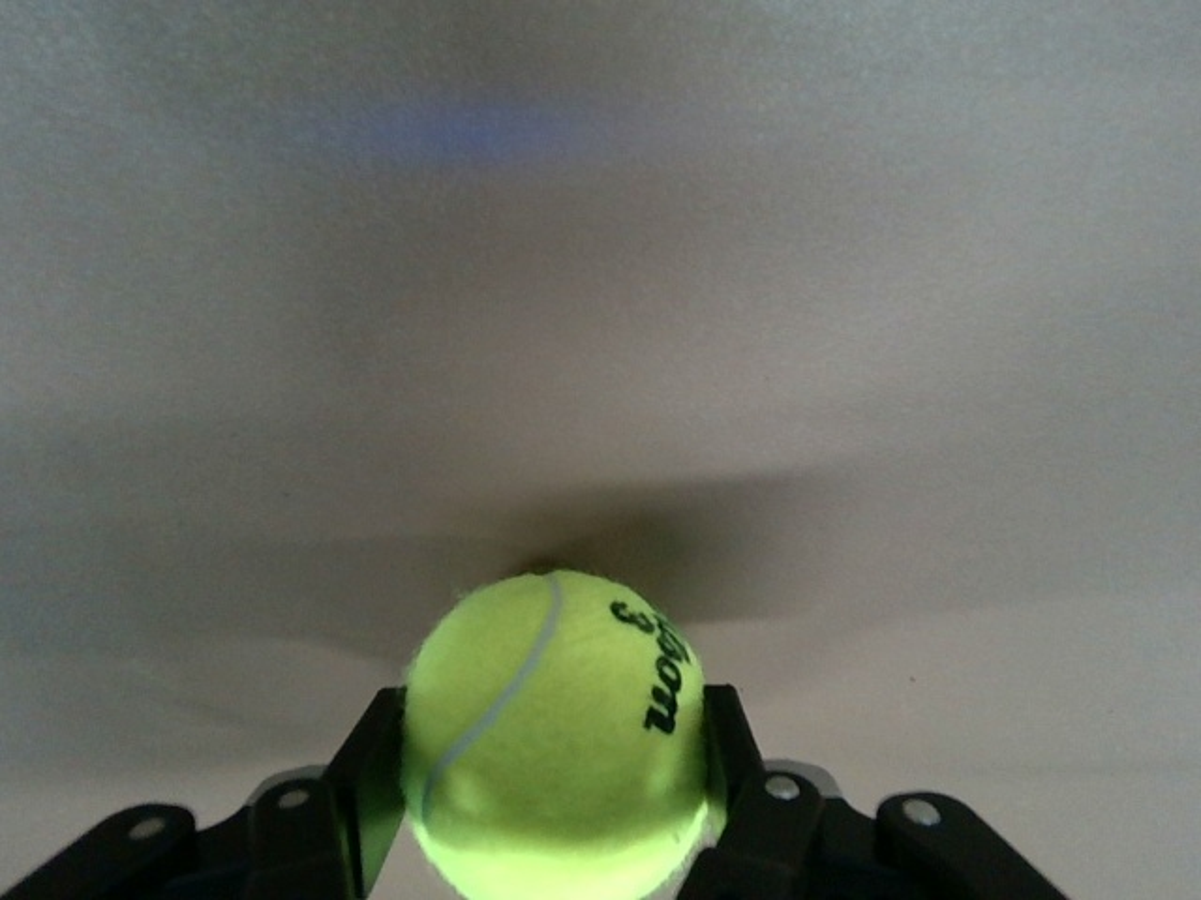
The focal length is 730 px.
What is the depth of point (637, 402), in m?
0.145
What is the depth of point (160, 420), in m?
0.146
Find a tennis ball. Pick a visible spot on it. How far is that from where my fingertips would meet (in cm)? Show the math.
Where the fingertips would meet: at (557, 717), depth ≈ 16.4 cm
Tennis ball: at (552, 760), depth ≈ 12.3 cm
Ahead = object depth − fingertip depth = 12.3 − 16.4 = -4.1 cm
Right of the fingertips ≈ 0.2 cm
Down from the fingertips ≈ -0.7 cm
Distance = √(ahead² + right² + down²) = √((-4.1)² + 0.2² + (-0.7)²) = 4.2 cm
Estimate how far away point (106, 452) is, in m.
0.149
